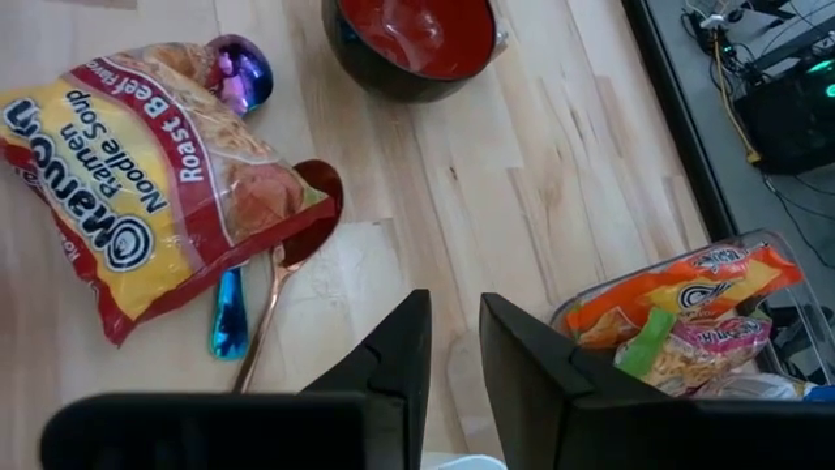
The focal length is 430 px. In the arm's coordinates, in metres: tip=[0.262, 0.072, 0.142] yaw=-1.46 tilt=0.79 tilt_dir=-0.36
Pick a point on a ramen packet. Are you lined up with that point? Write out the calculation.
Ramen packet: at (172, 193)
Spot straight below the gripper: (321, 348)
Offset right in the picture ≈ -0.083 m
Offset up in the picture ≈ 0.060 m
Picture right, in the arm's axes = (cos(yaw), sin(yaw)) = (cos(-1.46), sin(-1.46)) = (0.111, -0.994)
Picture up, in the arm's axes = (-sin(yaw), cos(yaw)) = (0.994, 0.111)
Move = offset right × picture right + offset up × picture up = -0.083 × (0.111, -0.994) + 0.060 × (0.994, 0.111) = (0.050, 0.089) m
Goal = tip + move = (0.262, 0.072) + (0.050, 0.089) = (0.312, 0.161) m
Distance to move = √(0.050² + 0.089²) = 0.102 m
Lined up (within 0.02 m)? 0.102 ≥ 0.02, so no
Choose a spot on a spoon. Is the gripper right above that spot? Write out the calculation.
Spoon: at (294, 252)
Spot straight below the gripper: (321, 348)
Offset right in the picture ≈ -0.022 m
Offset up in the picture ≈ 0.053 m
Picture right, in the arm's axes = (cos(yaw), sin(yaw)) = (cos(-1.46), sin(-1.46)) = (0.111, -0.994)
Picture up, in the arm's axes = (-sin(yaw), cos(yaw)) = (0.994, 0.111)
Move = offset right × picture right + offset up × picture up = -0.022 × (0.111, -0.994) + 0.053 × (0.994, 0.111) = (0.050, 0.028) m
Goal = tip + move = (0.262, 0.072) + (0.050, 0.028) = (0.312, 0.100) m
Distance to move = √(0.050² + 0.028²) = 0.057 m
Lined up (within 0.02 m)? 0.057 ≥ 0.02, so no
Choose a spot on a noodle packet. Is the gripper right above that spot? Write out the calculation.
Noodle packet: at (680, 353)
Spot straight below the gripper: (321, 348)
Offset right in the picture ≈ 0.199 m
Offset up in the picture ≈ -0.001 m
Picture right, in the arm's axes = (cos(yaw), sin(yaw)) = (cos(-1.46), sin(-1.46)) = (0.111, -0.994)
Picture up, in the arm's axes = (-sin(yaw), cos(yaw)) = (0.994, 0.111)
Move = offset right × picture right + offset up × picture up = 0.199 × (0.111, -0.994) + (-0.001) × (0.994, 0.111) = (0.021, -0.198) m
Goal = tip + move = (0.262, 0.072) + (0.021, -0.198) = (0.283, -0.126) m
Distance to move = √(0.021² + (-0.198)²) = 0.199 m
Lined up (within 0.02 m)? 0.199 ≥ 0.02, so no
